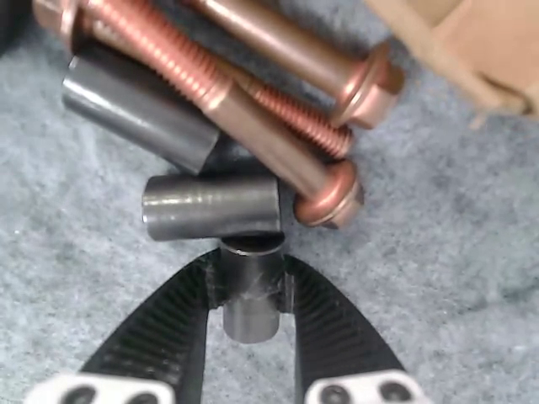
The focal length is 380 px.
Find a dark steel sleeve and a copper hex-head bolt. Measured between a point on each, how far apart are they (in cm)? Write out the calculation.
Dark steel sleeve: at (109, 88), depth ≈ 8.5 cm
Copper hex-head bolt: at (365, 87), depth ≈ 8.3 cm
Offset across the image ≈ 5.7 cm
Depth offset = 8.5 − 8.3 = 0.2 cm
Straight-line distance = √(offset across the image² + depth offset²) = √(5.7² + 0.2²) = 5.7 cm
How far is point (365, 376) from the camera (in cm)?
7.9
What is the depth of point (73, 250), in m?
0.121
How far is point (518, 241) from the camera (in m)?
0.117
